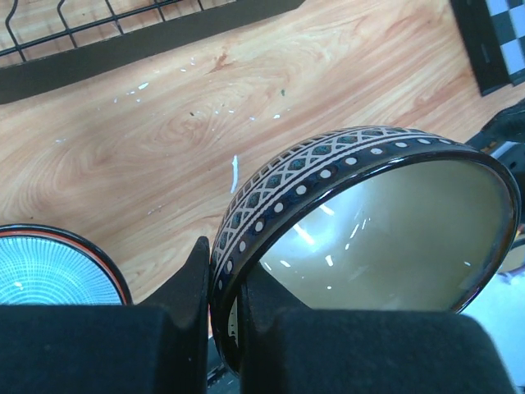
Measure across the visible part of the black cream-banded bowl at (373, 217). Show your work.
Real size ≈ 10.3 cm
Edge pixels: (211, 270), (517, 188)
Apparent size = √((517 − 211)² + (270 − 188)²) = 317 px
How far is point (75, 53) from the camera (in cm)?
21.2
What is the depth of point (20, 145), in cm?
25.6
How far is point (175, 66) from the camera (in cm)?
30.2
